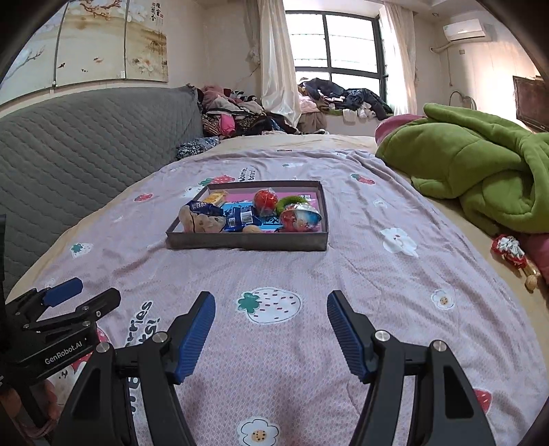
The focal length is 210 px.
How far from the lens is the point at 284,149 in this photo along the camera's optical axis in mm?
953

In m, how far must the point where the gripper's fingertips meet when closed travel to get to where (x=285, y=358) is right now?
0.095

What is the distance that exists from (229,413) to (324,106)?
9.638ft

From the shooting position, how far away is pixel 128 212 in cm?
52.3

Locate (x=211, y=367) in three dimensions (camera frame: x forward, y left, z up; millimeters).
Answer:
(171, 59, -124)

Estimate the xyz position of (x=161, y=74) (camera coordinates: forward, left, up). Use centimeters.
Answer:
(117.9, 94.5, 139.9)

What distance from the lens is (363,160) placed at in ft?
2.219

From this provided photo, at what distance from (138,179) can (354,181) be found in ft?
3.278

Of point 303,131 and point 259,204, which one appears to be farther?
point 303,131

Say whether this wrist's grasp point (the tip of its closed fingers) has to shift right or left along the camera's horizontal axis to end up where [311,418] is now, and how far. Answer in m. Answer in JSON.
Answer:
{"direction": "right", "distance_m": 0.032}

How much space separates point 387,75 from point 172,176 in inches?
136.34

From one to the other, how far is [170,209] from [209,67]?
2.719 m

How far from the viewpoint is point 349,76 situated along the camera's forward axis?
7.988 feet

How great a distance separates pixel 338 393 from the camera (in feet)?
0.475

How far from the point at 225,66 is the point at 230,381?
10.088 ft

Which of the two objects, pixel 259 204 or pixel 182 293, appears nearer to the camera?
pixel 182 293

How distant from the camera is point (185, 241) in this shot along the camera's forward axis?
1.217ft

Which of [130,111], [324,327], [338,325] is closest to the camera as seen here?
[338,325]

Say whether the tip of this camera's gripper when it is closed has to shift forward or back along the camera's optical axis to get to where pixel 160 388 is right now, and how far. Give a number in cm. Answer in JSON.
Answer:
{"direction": "back", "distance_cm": 8.2}

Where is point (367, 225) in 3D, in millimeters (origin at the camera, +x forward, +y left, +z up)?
(376, -182, 28)

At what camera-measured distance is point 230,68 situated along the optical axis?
201.3 centimetres

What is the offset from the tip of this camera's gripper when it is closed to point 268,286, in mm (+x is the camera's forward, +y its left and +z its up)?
(144, 7, -25)

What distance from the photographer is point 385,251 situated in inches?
12.25

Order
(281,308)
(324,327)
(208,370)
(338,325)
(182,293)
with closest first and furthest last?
1. (338,325)
2. (208,370)
3. (324,327)
4. (281,308)
5. (182,293)

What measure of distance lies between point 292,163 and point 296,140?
63.8cm

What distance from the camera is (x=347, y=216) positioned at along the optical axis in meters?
0.416
